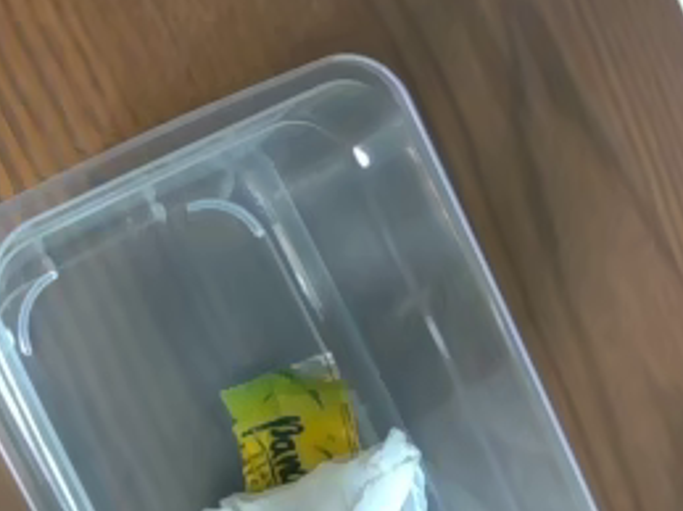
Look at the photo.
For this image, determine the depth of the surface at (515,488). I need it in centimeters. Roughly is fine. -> 39 centimeters from the camera.
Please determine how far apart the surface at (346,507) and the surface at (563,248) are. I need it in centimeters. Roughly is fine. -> I'd say 17 centimeters.
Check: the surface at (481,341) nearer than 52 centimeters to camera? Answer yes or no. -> Yes.
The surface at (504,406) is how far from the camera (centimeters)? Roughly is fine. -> Maybe 39 centimeters.
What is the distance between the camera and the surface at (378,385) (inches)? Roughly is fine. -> Maybe 14 inches.
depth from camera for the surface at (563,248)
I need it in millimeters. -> Approximately 414 millimeters.
